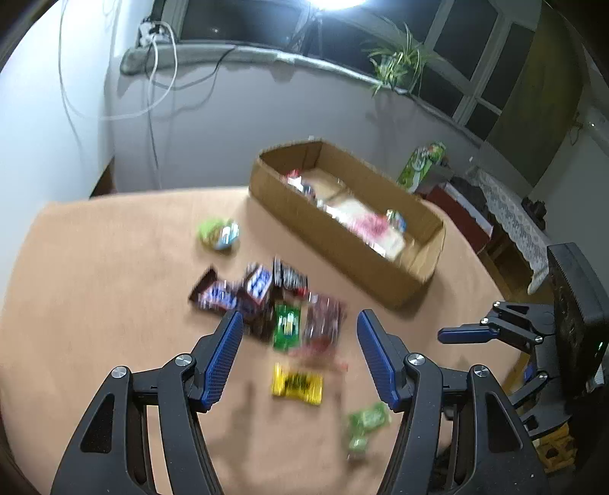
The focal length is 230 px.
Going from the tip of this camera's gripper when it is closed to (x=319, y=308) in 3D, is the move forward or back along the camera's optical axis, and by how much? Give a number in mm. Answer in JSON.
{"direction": "forward", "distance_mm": 69}

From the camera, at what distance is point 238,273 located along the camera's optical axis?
0.777 feet

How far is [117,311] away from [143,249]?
0.257 feet

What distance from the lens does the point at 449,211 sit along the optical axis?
2.500 feet

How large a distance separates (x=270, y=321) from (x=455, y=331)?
0.17 metres

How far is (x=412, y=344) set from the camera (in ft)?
0.77

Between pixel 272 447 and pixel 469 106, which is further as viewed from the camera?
pixel 469 106

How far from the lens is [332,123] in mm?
670

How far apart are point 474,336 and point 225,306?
22.7 cm

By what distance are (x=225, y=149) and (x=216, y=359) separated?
695 millimetres

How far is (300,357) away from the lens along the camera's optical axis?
0.20 m

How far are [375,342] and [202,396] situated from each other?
0.07 m

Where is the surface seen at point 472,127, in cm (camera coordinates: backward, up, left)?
(-149.3, 116.0, -159.1)

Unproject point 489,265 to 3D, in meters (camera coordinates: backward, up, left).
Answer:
(-0.908, -0.064, -0.963)

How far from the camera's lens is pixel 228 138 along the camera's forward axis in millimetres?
618

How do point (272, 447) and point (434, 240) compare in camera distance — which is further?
point (434, 240)

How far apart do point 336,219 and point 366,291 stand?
0.314ft

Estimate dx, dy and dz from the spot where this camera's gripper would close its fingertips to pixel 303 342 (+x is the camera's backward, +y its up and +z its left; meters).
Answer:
(-0.060, -0.041, -0.003)

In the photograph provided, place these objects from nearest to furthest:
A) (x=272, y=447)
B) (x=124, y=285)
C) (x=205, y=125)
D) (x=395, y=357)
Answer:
(x=395, y=357)
(x=272, y=447)
(x=124, y=285)
(x=205, y=125)

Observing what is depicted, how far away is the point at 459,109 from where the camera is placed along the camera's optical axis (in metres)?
1.46

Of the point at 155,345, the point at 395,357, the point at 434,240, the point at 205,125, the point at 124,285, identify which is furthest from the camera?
the point at 205,125

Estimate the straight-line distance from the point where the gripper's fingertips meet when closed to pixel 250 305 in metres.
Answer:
0.06

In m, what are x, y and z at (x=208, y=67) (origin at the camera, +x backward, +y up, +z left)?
(-0.428, 0.478, 0.238)

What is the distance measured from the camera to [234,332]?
0.10 meters

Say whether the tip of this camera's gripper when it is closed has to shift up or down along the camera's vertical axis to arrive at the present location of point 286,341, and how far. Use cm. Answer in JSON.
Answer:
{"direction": "down", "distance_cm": 4.5}

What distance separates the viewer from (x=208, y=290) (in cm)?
20.2
